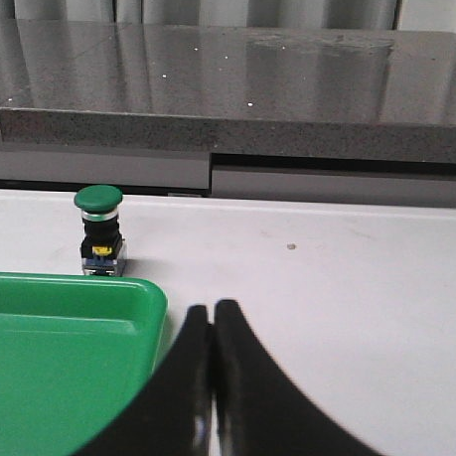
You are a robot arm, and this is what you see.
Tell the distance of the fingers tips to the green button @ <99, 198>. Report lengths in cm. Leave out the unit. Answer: 29
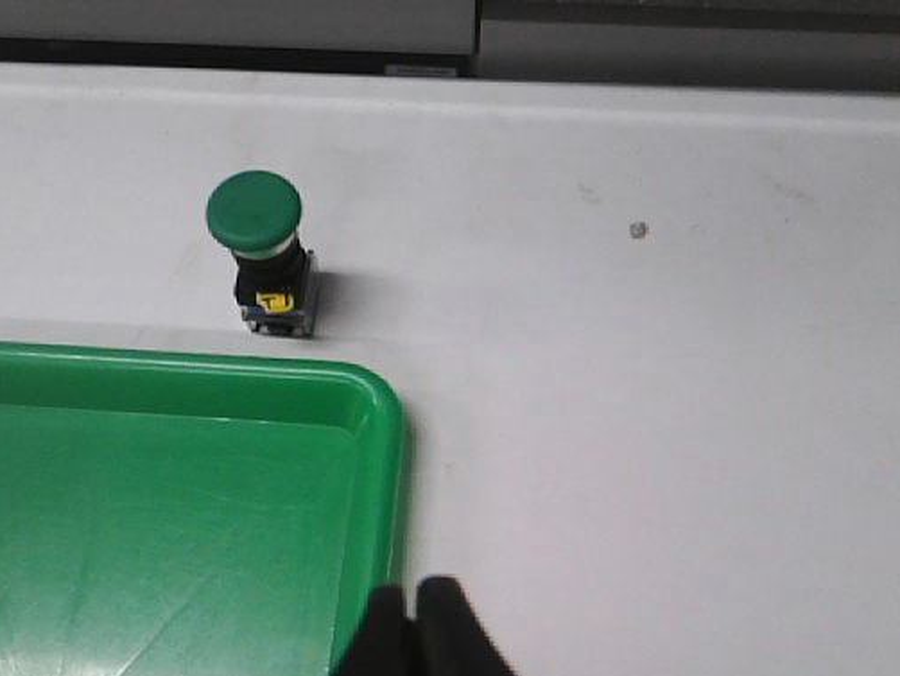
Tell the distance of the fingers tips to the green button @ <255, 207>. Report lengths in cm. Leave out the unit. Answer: 27
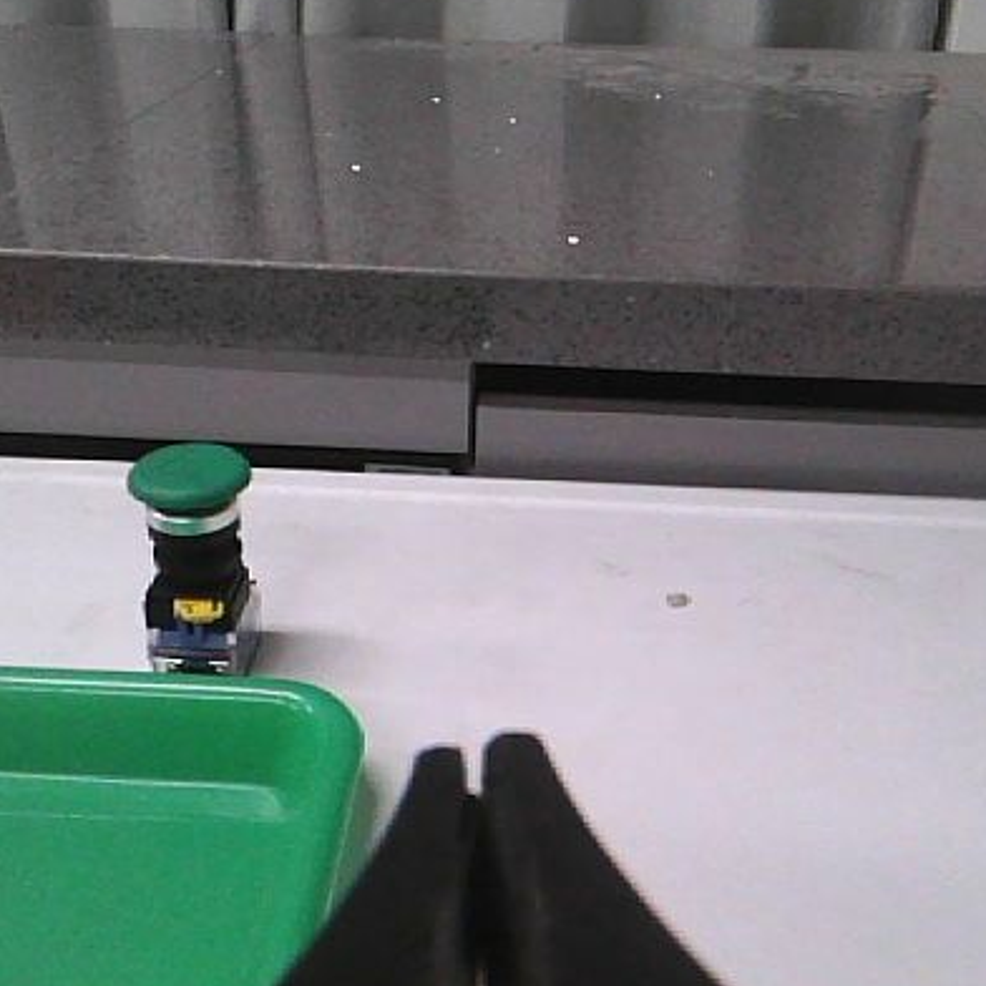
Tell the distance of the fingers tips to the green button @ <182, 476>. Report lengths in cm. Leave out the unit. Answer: 29
